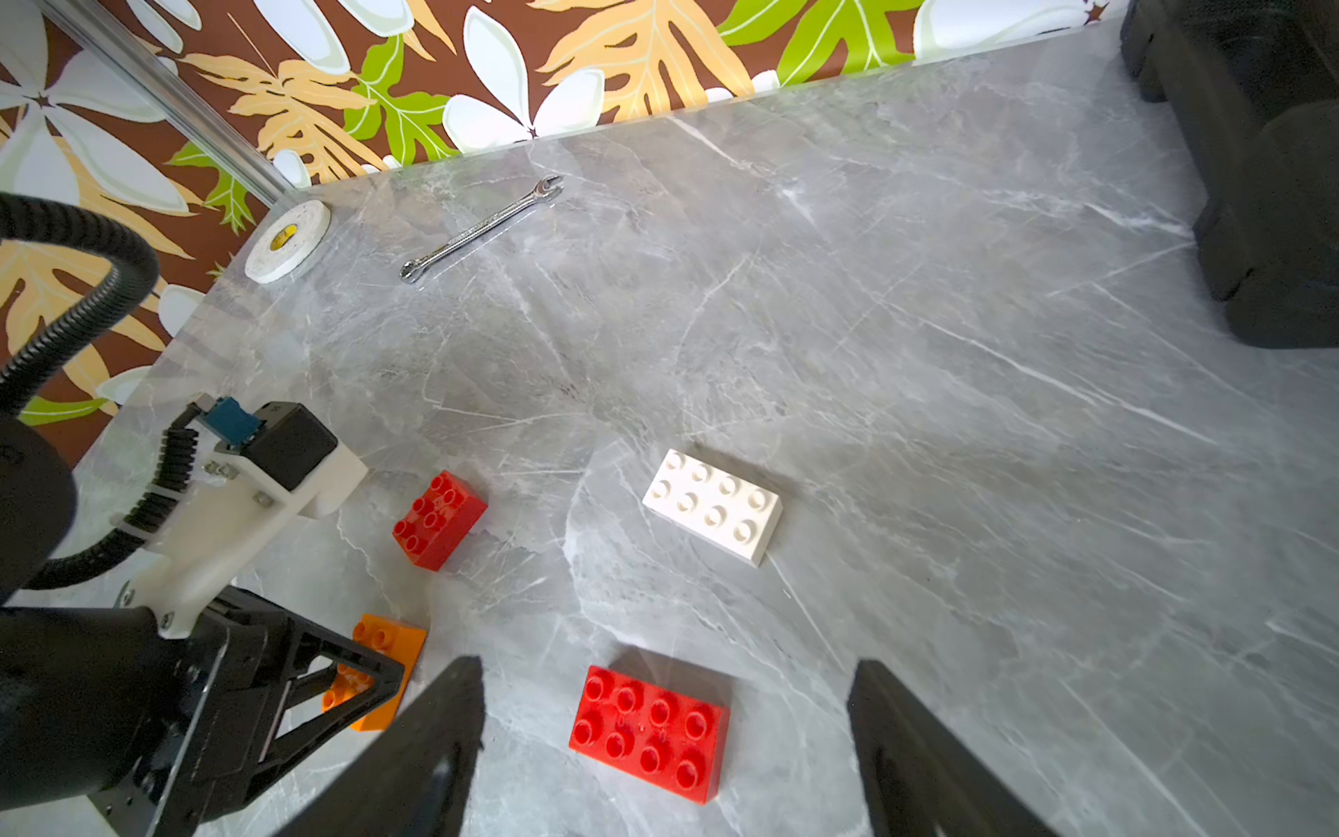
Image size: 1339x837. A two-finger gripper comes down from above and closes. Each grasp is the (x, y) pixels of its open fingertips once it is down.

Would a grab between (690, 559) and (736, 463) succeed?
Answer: Yes

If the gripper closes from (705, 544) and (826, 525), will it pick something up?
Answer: No

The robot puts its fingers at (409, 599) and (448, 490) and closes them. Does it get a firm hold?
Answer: No

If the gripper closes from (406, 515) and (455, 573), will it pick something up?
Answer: Yes

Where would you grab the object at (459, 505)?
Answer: [[399, 575], [484, 466]]

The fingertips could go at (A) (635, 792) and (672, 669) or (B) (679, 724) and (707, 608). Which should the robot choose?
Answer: A

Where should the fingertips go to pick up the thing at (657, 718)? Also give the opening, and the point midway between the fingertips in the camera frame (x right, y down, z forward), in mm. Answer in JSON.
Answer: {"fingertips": [[638, 806], [669, 659]], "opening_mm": 54, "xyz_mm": [-5, 131, 211]}

